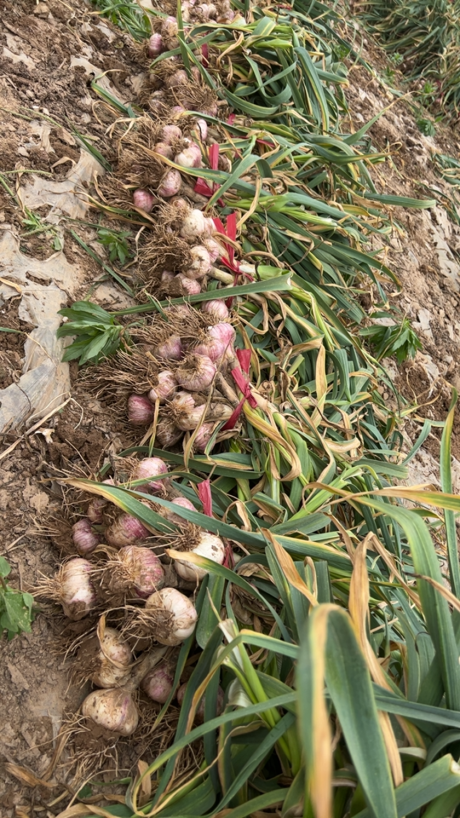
Question: Please work out how wide the green foliage at column 91, row 332 is. I need it in metres.
Answer: 0.096

Question: Quick one: is the garlic bulb at column 107, row 657 under 0.026 m wide? Write 1 for yes and 0 for no.
Answer: 0

Question: For this image, determine the depth of the green foliage at column 91, row 332. I need it in metres.
Answer: 0.743

